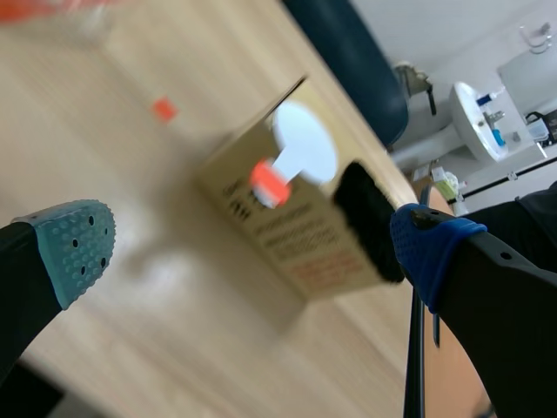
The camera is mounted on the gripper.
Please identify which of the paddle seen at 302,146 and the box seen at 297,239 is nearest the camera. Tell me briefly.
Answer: The paddle, I think.
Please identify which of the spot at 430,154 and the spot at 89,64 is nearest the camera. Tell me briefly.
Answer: The spot at 89,64, I think.
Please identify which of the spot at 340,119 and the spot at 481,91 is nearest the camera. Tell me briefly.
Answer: The spot at 340,119, I think.
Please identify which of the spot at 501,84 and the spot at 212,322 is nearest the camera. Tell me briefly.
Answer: The spot at 212,322, I think.
